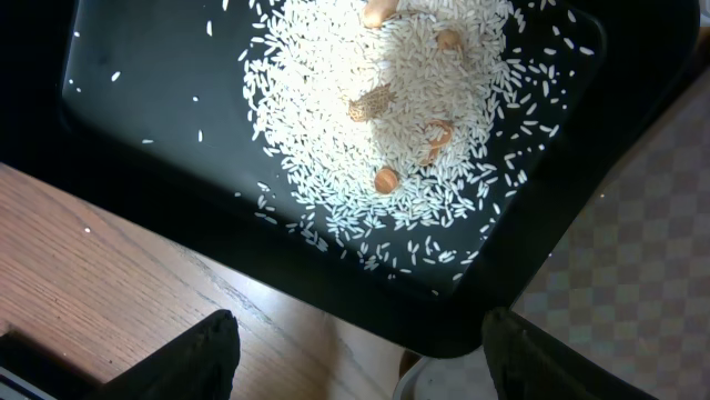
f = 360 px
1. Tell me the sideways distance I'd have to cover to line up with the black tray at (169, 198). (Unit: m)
0.103 m left
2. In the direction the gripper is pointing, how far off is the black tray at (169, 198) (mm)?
roughly 106 mm
